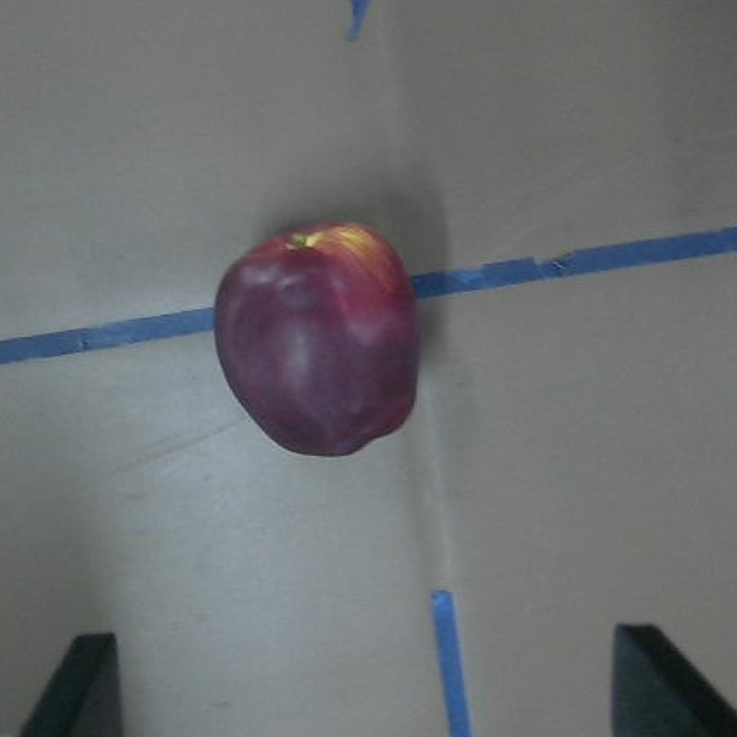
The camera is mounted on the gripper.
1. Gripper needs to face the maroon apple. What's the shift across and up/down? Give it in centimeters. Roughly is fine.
1 left, 5 up
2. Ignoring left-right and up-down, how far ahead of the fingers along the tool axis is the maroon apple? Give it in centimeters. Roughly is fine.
12
